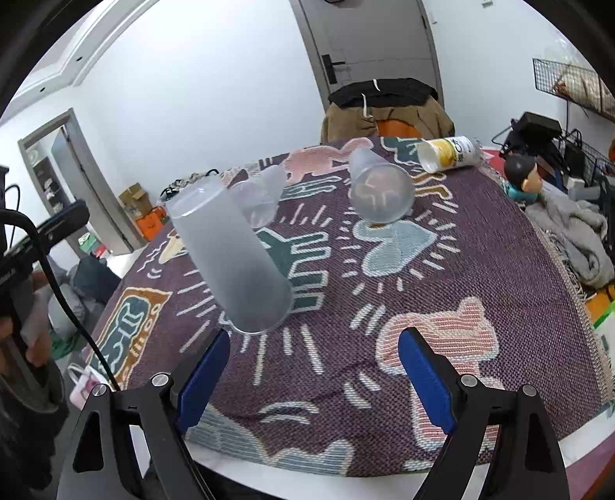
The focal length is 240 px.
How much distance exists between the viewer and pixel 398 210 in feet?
1.005

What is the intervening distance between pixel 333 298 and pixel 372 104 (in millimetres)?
1004

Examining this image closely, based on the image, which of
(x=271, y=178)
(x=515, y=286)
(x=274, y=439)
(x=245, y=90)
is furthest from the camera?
(x=245, y=90)

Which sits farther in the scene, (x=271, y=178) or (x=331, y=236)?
(x=271, y=178)

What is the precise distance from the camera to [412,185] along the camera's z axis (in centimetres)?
28.3

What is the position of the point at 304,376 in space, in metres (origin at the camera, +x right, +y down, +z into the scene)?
(-0.003, 0.111, 0.192)

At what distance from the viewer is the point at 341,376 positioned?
18.2 centimetres

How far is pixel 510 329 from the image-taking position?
6.06 inches

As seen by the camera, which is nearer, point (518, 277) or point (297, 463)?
point (297, 463)

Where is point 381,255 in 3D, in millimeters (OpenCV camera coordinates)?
(88, 6, 277)

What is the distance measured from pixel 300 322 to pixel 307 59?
1.765 metres

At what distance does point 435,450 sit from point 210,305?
29.7 cm

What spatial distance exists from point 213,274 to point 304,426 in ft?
0.494

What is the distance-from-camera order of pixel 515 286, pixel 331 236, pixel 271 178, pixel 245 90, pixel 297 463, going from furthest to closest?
1. pixel 245 90
2. pixel 271 178
3. pixel 331 236
4. pixel 515 286
5. pixel 297 463

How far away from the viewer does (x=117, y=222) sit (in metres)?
2.273

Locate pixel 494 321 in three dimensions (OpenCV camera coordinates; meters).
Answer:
(0.175, 0.064, 0.167)

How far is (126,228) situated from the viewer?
232.6 cm

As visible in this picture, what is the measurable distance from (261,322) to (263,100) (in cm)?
179.7

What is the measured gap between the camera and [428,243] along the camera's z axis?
0.881 ft

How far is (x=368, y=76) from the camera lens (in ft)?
4.305

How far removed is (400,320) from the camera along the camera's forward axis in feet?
0.666

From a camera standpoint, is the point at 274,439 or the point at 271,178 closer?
the point at 274,439

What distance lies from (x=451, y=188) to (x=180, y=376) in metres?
0.425
